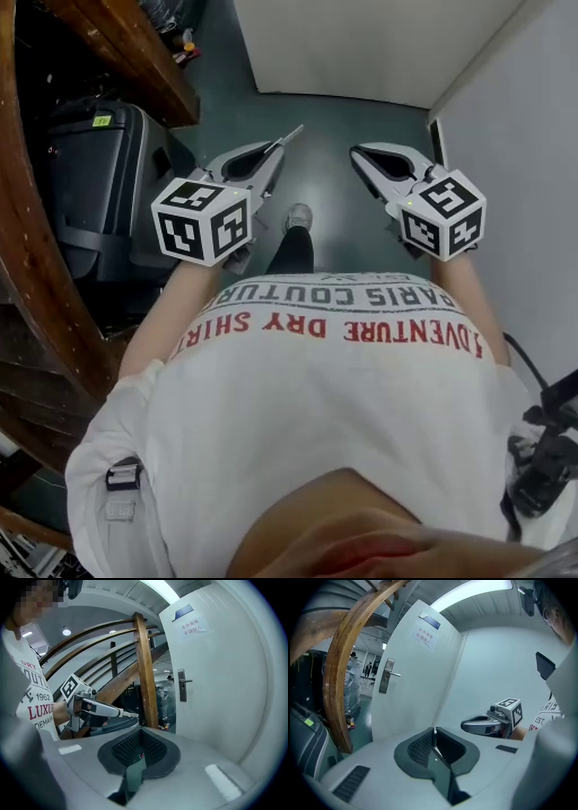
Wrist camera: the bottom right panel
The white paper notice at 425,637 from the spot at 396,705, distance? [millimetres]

852 mm

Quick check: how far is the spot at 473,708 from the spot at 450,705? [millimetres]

312 mm

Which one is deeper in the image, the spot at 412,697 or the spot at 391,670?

The spot at 412,697

